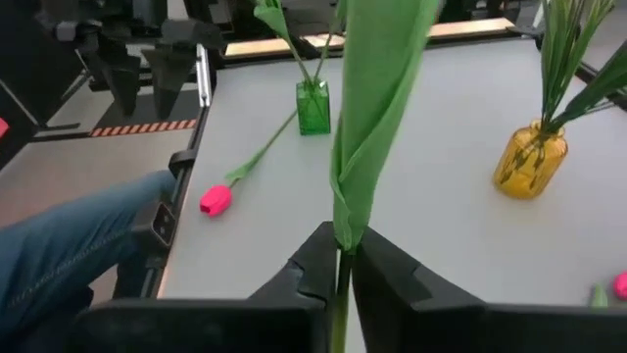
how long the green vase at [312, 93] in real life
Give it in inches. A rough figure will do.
roughly 3 inches
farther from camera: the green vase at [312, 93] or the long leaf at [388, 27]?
the green vase
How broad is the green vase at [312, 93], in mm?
roughly 48 millimetres
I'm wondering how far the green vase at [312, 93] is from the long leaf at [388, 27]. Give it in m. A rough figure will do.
roughly 0.45 metres
